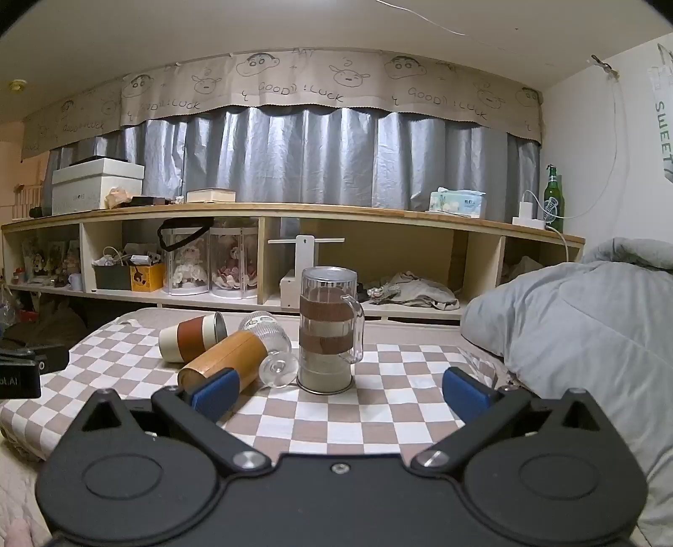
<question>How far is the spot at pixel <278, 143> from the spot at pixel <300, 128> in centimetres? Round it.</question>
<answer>~10 cm</answer>
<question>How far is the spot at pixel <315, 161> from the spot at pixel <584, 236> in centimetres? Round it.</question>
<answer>~102 cm</answer>
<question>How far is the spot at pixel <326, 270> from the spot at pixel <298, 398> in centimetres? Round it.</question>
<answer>~18 cm</answer>
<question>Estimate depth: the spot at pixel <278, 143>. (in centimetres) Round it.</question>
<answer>~107 cm</answer>
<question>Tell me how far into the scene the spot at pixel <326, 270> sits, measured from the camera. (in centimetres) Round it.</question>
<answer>~42 cm</answer>
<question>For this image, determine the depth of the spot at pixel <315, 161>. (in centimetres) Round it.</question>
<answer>~109 cm</answer>
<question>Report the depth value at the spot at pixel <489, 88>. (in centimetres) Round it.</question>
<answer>~98 cm</answer>
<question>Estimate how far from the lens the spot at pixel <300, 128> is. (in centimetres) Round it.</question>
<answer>~106 cm</answer>
